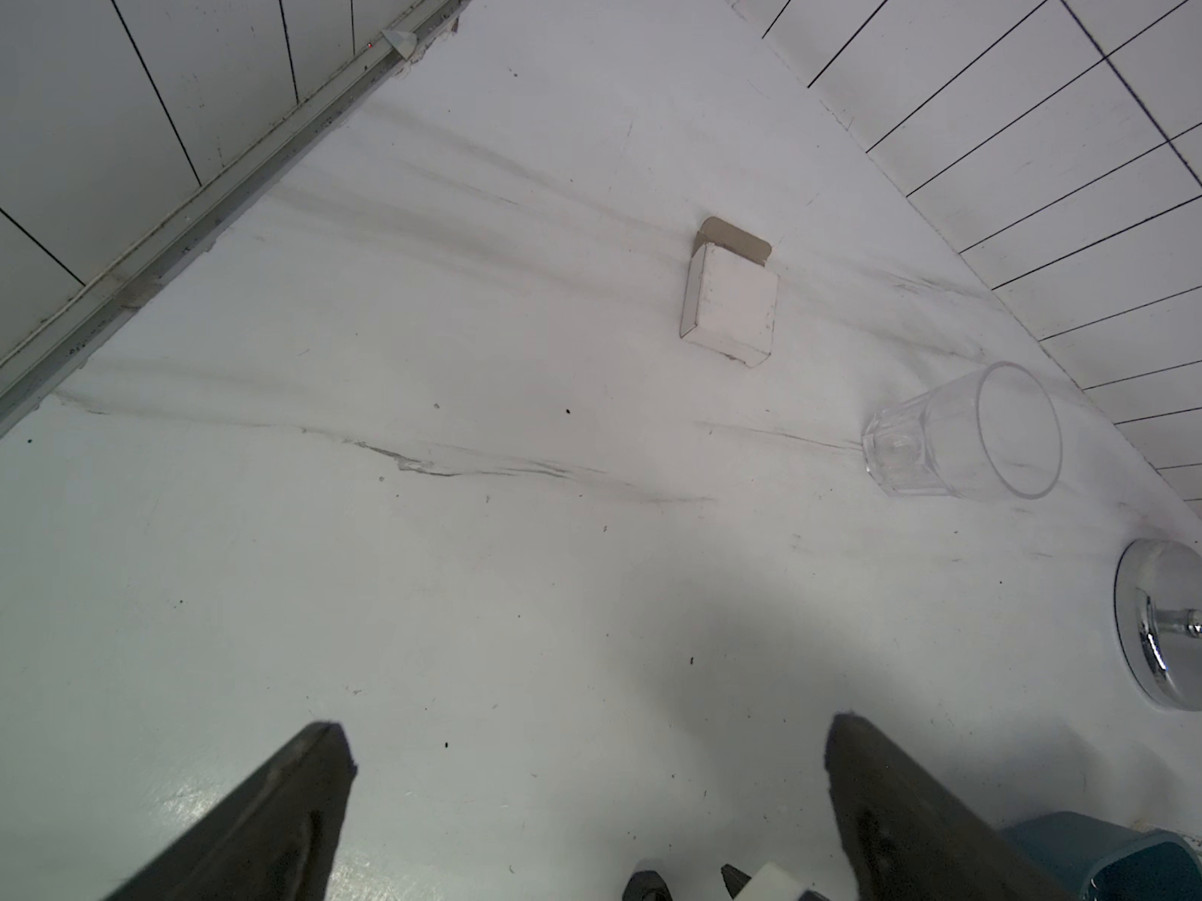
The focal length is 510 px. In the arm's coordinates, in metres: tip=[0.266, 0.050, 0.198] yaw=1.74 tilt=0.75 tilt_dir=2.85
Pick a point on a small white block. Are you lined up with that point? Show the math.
Small white block: at (730, 298)
Where the gripper would land if lowered straight down: (430, 623)
Error right in the picture ≈ 0.184 m
Error up in the picture ≈ 0.193 m
Picture right, in the arm's axes = (cos(yaw), sin(yaw)) = (cos(1.74), sin(1.74)) = (-0.168, 0.986)
Picture up, in the arm's axes = (-sin(yaw), cos(yaw)) = (-0.986, -0.168)
Move = error right * picture right + error up * picture up = 0.184 * (-0.168, 0.986) + 0.193 * (-0.986, -0.168) = (-0.221, 0.149) m
New position = tip + move = (0.266, 0.050) + (-0.221, 0.149) = (0.045, 0.199) m
Length of the move = sqrt((-0.221)^2 + 0.149^2) = 0.267 m
Lined up (within 0.02 m)? 0.267 >= 0.02, so no
